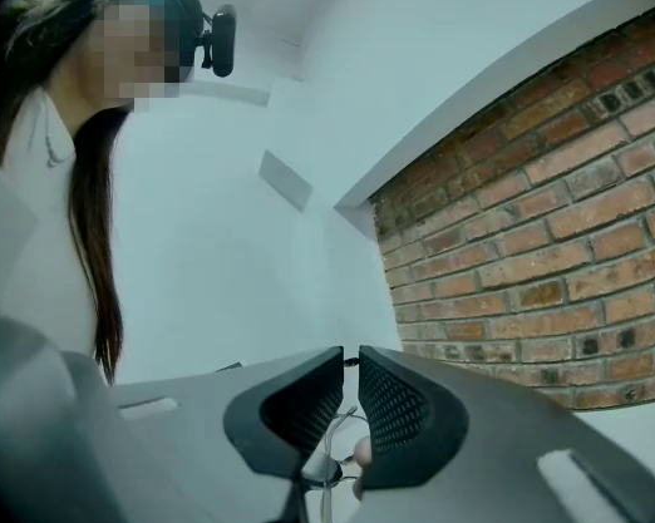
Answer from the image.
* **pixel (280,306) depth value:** 59 cm.
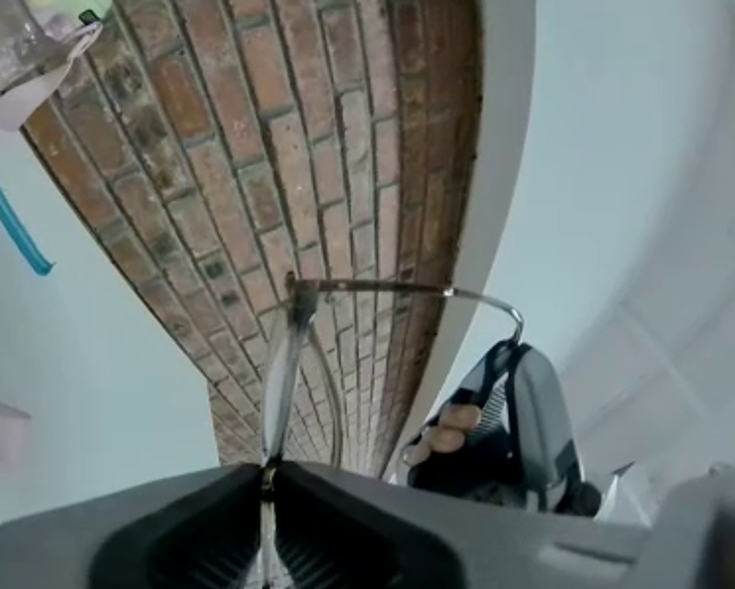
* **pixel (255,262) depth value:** 52 cm.
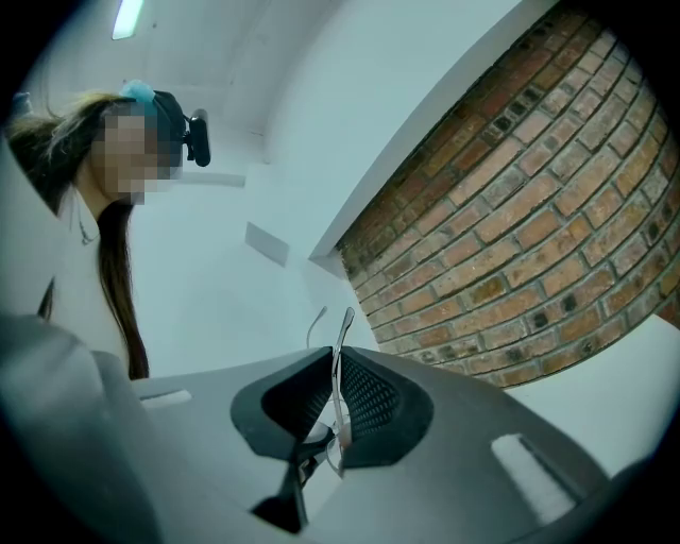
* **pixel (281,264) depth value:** 72 cm.
